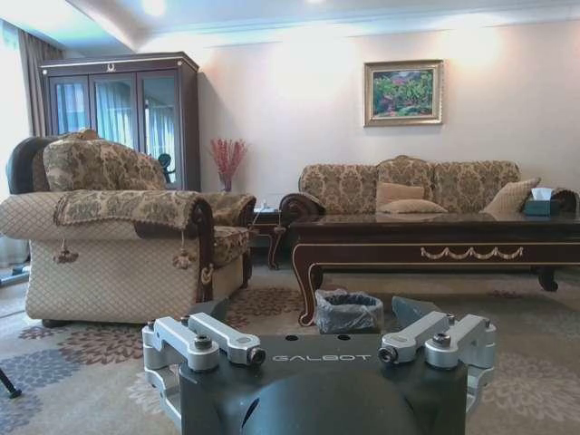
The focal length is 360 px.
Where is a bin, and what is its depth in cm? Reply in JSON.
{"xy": [349, 311], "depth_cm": 118.2}
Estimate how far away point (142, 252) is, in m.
1.673
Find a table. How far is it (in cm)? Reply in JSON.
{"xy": [434, 247], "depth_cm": 168.4}
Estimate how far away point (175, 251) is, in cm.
168.3
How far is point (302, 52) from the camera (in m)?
3.815
